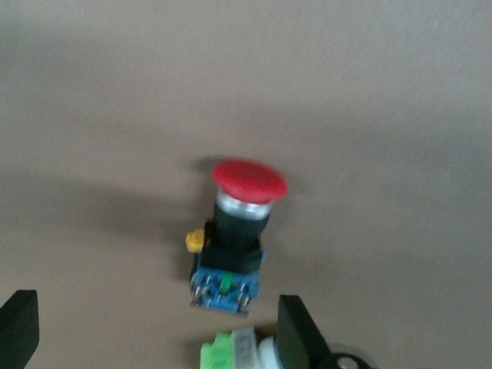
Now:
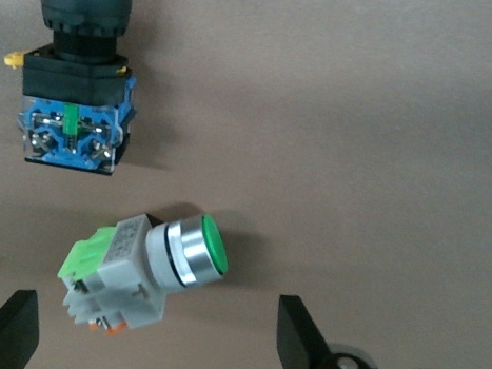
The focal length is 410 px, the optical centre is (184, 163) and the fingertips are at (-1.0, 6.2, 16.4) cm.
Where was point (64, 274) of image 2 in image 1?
out of view
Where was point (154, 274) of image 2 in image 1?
out of view
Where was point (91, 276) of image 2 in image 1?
out of view
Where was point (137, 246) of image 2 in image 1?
[256, 358]
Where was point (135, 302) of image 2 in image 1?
out of view
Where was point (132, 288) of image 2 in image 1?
out of view
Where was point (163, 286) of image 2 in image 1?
out of view
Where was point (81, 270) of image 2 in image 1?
out of view
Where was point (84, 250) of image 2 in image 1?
[213, 353]
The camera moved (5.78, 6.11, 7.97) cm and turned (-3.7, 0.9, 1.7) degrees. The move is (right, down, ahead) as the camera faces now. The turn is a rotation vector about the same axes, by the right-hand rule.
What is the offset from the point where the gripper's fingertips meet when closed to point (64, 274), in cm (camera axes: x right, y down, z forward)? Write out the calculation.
In image 1: out of view, so can't triangulate
Depth ≈ 15.8 cm
Right of the camera = (x − centre x) × depth ÷ focal length = (64 − 184) × 15.8 ÷ 410 = -4.6 cm
Down from the camera = (y − centre y) × depth ÷ focal length = (274 − 163) × 15.8 ÷ 410 = 4.3 cm
Offset = (right, down, depth) − fingertips = (-4.6, 4.3, 15.8) − (-1.0, 6.2, 16.4) = (-3.6, -1.9, -0.6) cm
Between the fingers? no
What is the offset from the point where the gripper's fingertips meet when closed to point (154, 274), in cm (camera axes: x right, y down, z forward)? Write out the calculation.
In image 1: out of view, so can't triangulate
Depth ≈ 15.4 cm
Right of the camera = (x − centre x) × depth ÷ focal length = (154 − 184) × 15.4 ÷ 410 = -1.1 cm
Down from the camera = (y − centre y) × depth ÷ focal length = (274 − 163) × 15.4 ÷ 410 = 4.2 cm
Offset = (right, down, depth) − fingertips = (-1.1, 4.2, 15.4) − (-1.0, 6.2, 16.4) = (-0.1, -2.0, -1.0) cm
Between the fingers? no
